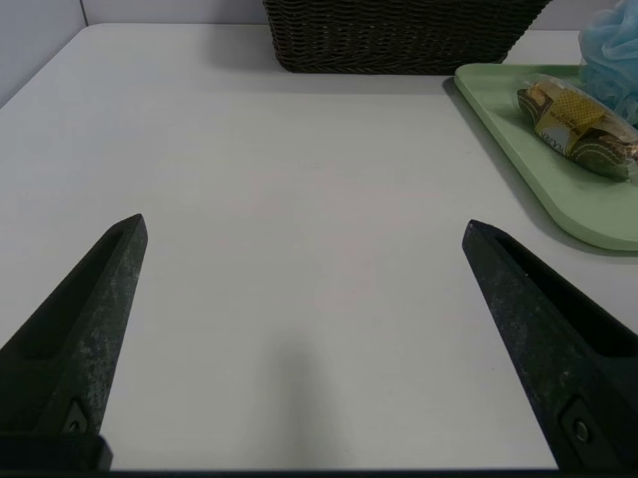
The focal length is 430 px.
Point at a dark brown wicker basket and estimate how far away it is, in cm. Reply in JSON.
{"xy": [409, 37], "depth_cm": 41.0}
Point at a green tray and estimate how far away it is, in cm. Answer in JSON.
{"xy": [621, 216], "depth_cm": 27.6}
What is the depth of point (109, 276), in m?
0.095
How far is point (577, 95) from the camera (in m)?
0.321
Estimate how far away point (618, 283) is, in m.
0.237
